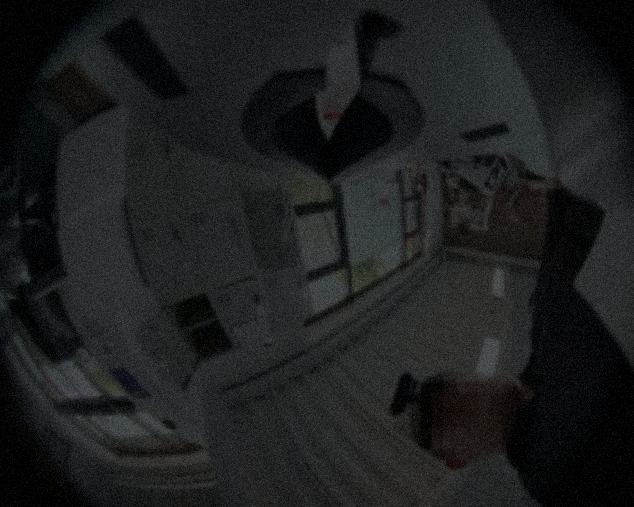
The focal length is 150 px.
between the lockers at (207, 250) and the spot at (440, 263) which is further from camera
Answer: The spot at (440, 263).
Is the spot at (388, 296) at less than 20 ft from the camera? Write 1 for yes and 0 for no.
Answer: 1
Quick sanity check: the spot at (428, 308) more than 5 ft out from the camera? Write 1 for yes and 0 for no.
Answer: 1
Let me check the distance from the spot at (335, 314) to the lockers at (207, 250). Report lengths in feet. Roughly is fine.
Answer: About 6 ft.
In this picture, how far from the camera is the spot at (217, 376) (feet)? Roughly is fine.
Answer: About 4 ft.
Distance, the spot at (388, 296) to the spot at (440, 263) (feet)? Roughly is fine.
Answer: About 8 ft.
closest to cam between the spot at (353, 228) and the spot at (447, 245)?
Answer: The spot at (353, 228).
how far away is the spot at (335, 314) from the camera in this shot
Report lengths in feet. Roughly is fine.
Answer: About 7 ft.
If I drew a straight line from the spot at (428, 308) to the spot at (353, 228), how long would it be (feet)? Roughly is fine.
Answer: About 6 ft.
